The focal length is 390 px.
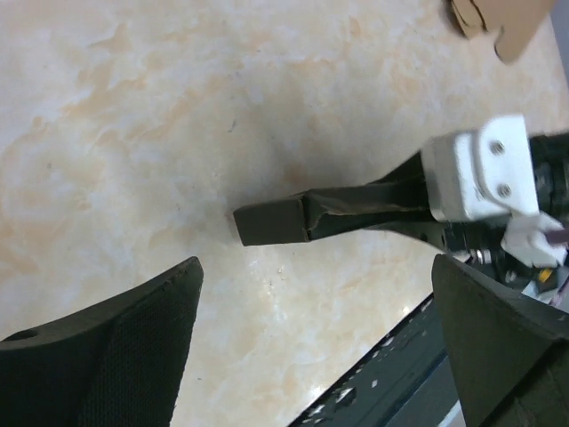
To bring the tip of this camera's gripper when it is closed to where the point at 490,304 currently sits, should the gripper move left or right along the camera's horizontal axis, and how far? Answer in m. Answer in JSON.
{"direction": "right", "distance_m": 0.039}

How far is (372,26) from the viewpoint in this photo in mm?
371

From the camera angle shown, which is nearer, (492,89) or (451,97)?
(451,97)

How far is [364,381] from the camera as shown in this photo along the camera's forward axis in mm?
343

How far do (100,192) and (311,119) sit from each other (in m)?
0.173

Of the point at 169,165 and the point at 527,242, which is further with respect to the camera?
the point at 169,165

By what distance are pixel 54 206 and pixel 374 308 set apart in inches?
10.48

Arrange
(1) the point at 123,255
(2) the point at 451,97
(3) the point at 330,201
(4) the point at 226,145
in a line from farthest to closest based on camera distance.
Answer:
(2) the point at 451,97, (4) the point at 226,145, (1) the point at 123,255, (3) the point at 330,201

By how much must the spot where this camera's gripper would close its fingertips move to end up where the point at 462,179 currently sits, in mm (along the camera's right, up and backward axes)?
(66, 35, -17)

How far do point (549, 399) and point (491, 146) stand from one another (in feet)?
0.423

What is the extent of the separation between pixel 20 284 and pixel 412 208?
0.759 feet

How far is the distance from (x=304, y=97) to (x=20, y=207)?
214mm

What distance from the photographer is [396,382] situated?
361mm

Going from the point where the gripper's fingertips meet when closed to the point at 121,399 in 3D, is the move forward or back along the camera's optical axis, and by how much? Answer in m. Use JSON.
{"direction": "back", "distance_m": 0.059}

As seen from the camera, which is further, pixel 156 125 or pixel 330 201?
pixel 156 125

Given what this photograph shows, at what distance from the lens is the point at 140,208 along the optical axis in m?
0.259

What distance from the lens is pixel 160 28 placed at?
0.886 feet

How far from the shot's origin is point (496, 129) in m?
0.166

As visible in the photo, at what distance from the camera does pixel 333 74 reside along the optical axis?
0.343 metres

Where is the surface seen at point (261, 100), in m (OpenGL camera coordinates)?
(-0.017, 0.089, -0.306)

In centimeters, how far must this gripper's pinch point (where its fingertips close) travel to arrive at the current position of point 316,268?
17.8

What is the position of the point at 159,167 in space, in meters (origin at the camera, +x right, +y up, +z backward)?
(-0.083, 0.031, -0.266)

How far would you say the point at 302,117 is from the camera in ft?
1.066

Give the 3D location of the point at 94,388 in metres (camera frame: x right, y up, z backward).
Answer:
(-0.038, -0.035, -0.079)

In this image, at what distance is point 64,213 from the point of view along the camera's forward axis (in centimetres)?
23.8

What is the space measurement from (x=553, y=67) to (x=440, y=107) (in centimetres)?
30.8

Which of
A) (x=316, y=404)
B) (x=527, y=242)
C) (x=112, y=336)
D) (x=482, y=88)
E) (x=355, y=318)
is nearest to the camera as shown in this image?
(x=112, y=336)
